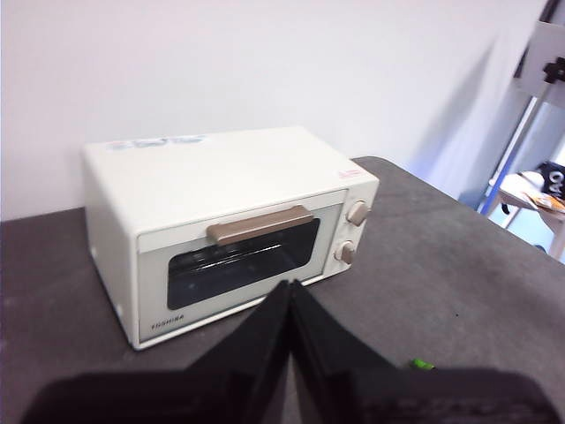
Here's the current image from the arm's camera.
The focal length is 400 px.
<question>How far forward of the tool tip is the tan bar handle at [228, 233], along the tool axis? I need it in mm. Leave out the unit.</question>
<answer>297</answer>
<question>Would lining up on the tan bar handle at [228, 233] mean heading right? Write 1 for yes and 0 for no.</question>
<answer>0</answer>
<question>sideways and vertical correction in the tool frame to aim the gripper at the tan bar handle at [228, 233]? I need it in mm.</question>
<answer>68 to the left, 104 down</answer>
